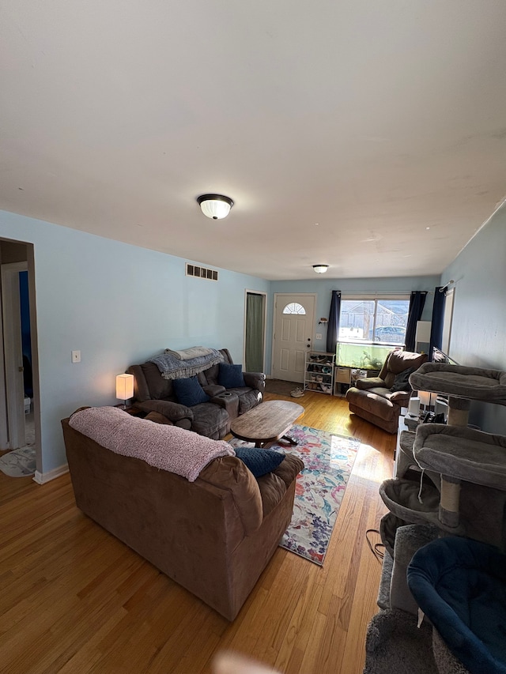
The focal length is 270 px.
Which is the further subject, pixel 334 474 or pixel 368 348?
pixel 368 348

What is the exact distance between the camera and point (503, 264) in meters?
1.58

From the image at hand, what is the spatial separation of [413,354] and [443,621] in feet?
14.3

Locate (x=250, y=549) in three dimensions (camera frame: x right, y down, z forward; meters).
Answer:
(-0.02, 1.20, 1.53)

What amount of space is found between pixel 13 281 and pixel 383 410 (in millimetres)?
4892

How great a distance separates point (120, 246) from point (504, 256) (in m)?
3.42

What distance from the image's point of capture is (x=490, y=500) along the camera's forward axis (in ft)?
3.58

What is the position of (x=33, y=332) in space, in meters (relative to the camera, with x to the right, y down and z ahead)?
(-2.01, -0.04, 2.49)

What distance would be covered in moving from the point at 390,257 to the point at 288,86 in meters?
3.10

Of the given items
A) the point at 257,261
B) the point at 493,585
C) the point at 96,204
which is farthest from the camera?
the point at 257,261

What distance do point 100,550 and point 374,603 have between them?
180 cm

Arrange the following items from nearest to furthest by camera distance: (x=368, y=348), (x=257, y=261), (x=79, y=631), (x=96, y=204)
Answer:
1. (x=79, y=631)
2. (x=96, y=204)
3. (x=257, y=261)
4. (x=368, y=348)

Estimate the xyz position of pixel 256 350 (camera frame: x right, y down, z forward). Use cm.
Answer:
(8, 31, 635)

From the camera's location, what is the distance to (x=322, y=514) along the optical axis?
7.51 feet

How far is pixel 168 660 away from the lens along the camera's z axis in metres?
1.30

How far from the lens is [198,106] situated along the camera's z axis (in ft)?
3.32

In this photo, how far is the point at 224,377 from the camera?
171 inches

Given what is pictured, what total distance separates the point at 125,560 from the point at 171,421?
1.15 m

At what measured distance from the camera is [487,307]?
1.80 metres

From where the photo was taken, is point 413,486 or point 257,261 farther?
point 257,261

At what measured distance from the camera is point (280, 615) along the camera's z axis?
1.51 metres

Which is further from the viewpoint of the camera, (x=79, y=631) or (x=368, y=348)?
(x=368, y=348)

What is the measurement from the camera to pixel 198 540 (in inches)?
56.6
